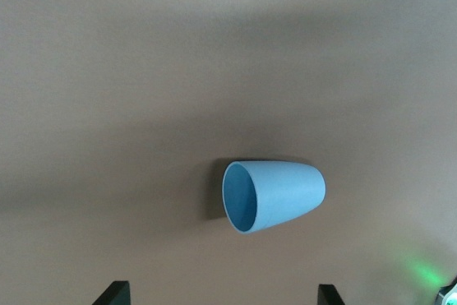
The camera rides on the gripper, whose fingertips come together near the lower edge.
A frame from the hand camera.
The cup @ (273, 196) — how much sideways and how much up or down to line up? Answer: Right 1.5 in and up 1.3 in
How far forward along the gripper's pointing direction does the cup @ (273, 196) sit relative to the gripper's fingertips? Answer: 6.3 in
